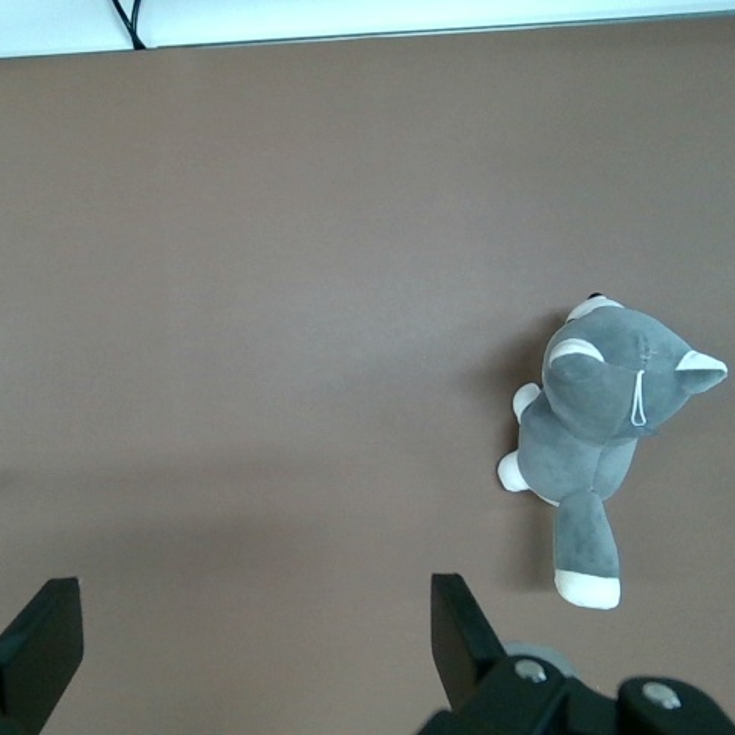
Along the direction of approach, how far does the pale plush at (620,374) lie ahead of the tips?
Roughly 0.308m

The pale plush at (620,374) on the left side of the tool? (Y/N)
N

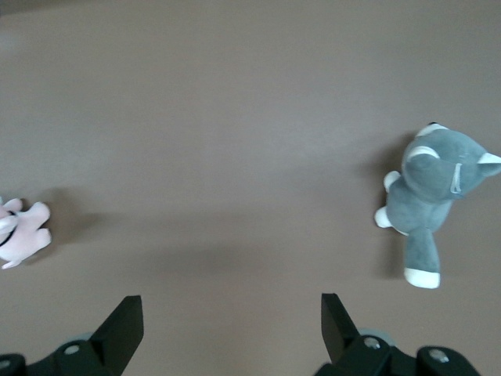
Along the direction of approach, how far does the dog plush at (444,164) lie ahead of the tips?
Roughly 0.289m

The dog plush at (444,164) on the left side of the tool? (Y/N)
N

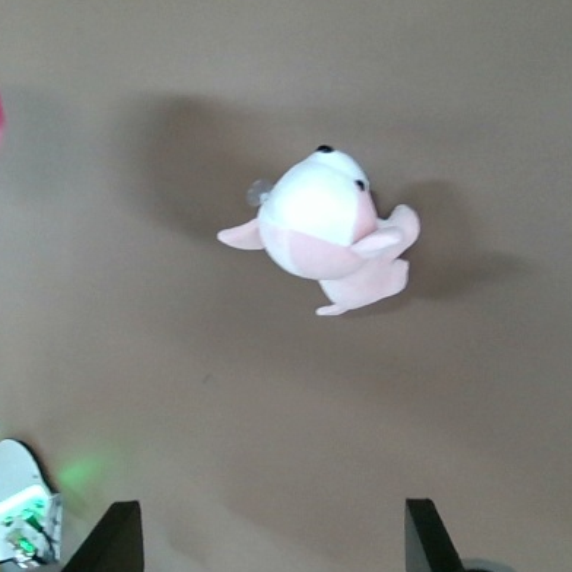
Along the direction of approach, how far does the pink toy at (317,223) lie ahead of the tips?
Roughly 0.312m

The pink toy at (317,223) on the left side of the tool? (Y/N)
N

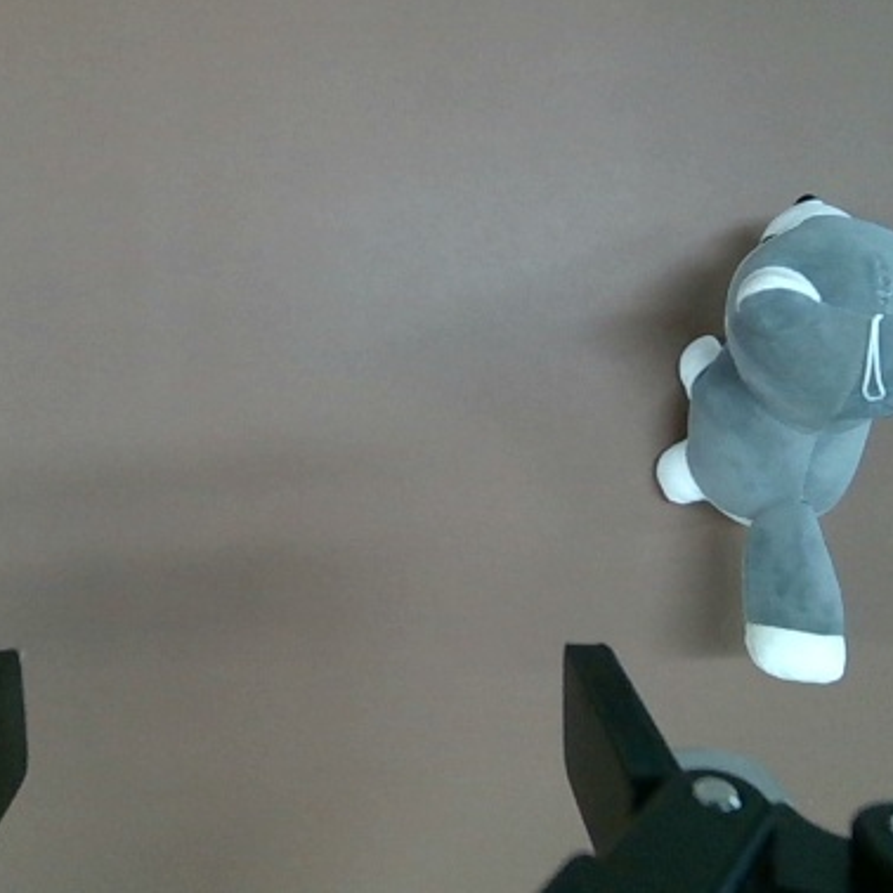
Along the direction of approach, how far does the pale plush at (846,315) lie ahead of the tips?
Roughly 0.307m

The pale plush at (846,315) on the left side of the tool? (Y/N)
N

